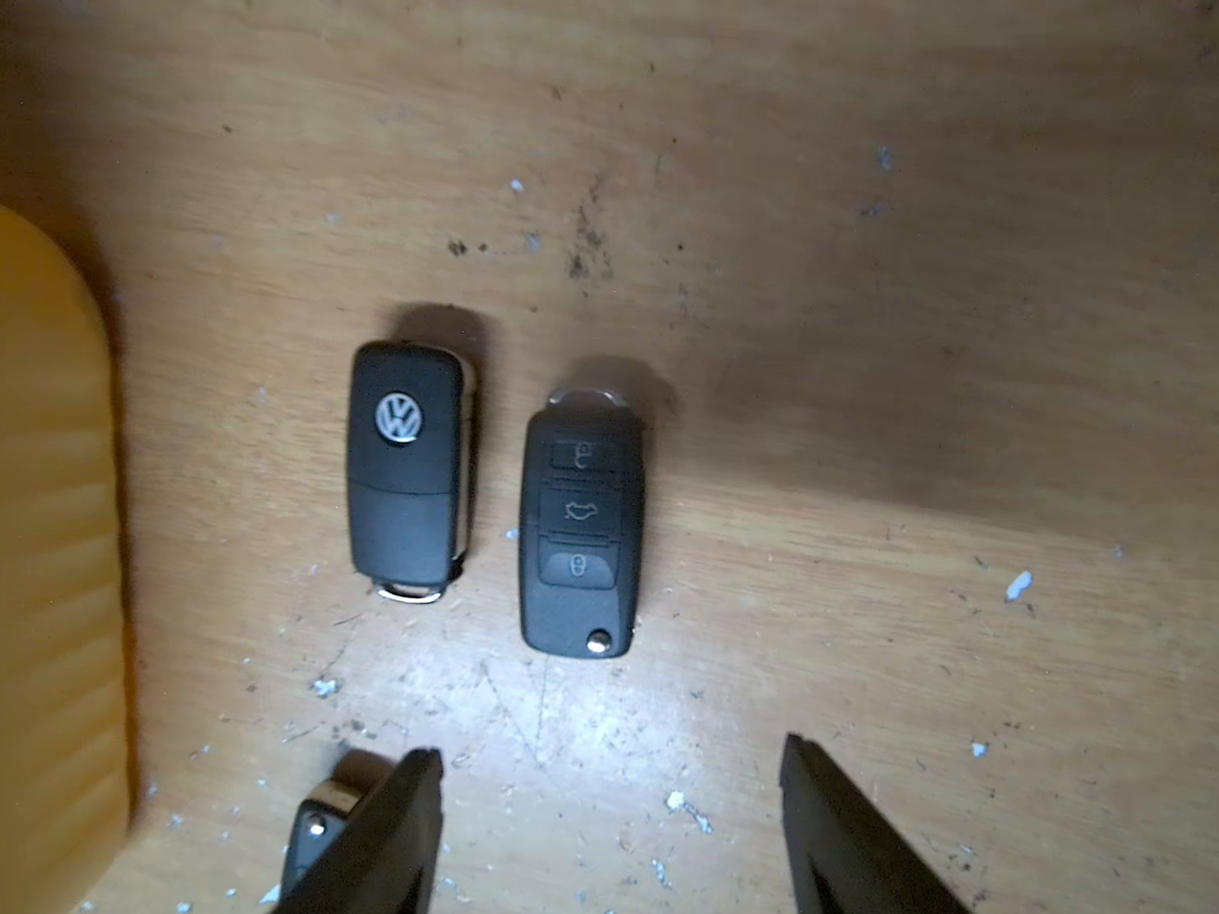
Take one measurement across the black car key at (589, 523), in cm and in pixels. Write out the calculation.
Actual size: about 3.1 cm
Opposite edges: (521, 521), (642, 526)
Size in the image = sqrt((642 - 521)^2 + (526 - 521)^2) = 121 px
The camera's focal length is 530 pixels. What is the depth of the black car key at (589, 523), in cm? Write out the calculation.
Distance from the camera = focal length * actual size / size in the image = 530 * 3.1 / 121 = 13.6 cm
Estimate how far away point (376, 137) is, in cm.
14.6
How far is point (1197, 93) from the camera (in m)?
0.119
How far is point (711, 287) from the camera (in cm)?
14.0
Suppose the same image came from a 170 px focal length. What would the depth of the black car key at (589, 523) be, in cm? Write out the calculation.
Distance from the camera = focal length * actual size / size in the image = 170 * 3.1 / 121 = 4.4 cm
